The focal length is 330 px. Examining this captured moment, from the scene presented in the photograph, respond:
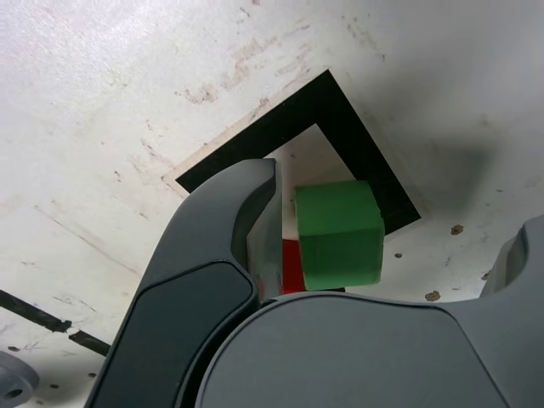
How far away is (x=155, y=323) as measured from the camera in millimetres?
66

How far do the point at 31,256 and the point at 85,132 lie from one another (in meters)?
0.110

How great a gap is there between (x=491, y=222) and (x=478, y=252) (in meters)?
0.026

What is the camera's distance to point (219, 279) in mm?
73

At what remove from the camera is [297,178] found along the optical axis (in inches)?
7.10

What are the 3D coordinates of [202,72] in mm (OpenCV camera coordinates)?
(-30, -58, 147)

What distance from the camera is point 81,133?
0.164 m

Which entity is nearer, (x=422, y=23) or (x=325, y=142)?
(x=422, y=23)

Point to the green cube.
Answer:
[337, 233]

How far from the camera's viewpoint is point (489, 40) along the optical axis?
5.48 inches

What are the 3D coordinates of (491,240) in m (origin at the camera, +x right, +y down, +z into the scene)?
(0.142, 0.023, 0.210)

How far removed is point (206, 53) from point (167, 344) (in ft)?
0.398

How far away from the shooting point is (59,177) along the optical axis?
0.180 m

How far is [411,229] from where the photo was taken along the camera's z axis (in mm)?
204

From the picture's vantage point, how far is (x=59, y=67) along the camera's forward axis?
5.70 inches

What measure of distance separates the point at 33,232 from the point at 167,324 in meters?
0.188

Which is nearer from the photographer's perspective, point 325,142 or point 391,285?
point 325,142

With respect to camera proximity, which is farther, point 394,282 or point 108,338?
point 108,338
